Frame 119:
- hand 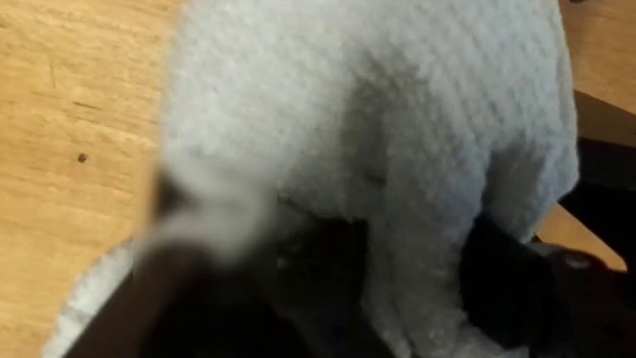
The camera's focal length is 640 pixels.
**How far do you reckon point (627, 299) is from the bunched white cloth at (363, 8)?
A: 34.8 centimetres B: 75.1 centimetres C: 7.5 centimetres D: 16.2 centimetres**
C

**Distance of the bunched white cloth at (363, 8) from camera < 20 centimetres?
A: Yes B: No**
A

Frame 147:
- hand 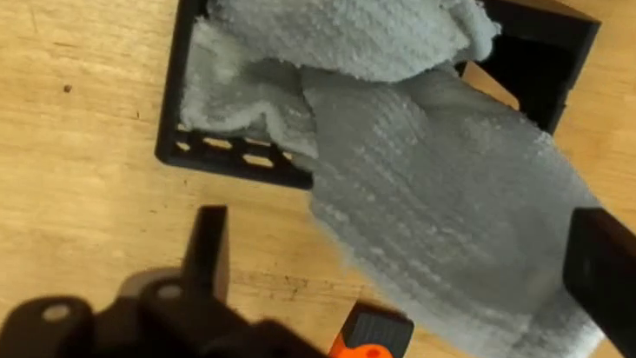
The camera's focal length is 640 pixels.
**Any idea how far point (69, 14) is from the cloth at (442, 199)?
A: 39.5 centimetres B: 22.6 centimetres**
B

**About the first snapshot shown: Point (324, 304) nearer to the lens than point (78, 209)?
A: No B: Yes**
B

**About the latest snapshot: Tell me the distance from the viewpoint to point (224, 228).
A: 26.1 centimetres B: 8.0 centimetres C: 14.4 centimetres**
C

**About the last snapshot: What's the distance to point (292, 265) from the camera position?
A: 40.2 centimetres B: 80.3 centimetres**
A

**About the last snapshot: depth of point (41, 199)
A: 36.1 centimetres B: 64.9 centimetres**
A

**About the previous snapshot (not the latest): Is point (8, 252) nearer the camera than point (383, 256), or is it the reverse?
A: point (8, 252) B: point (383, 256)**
B

